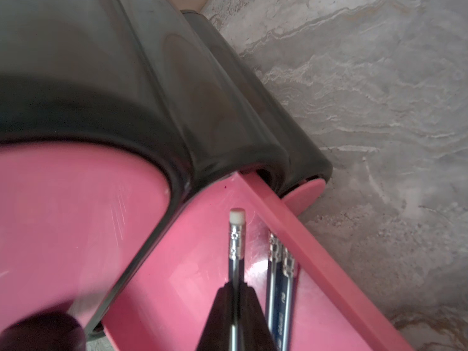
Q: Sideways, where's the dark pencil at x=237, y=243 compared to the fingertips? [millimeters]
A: left 1
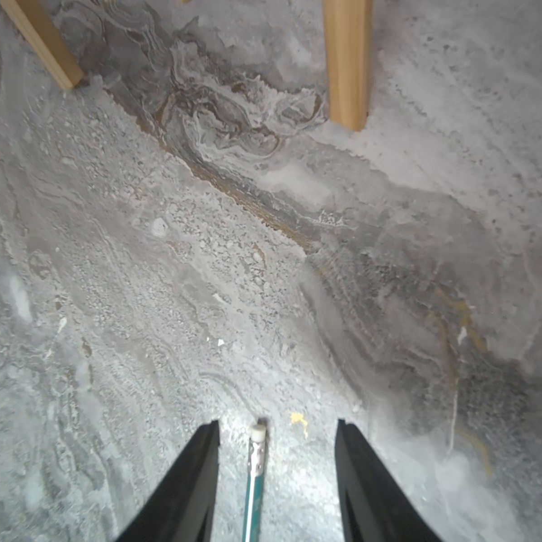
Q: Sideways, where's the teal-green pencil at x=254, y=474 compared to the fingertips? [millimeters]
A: left 13
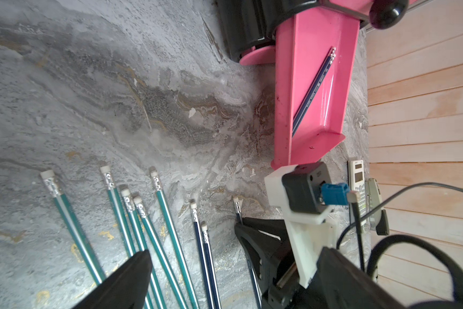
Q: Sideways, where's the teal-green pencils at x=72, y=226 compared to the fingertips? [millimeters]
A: left 125
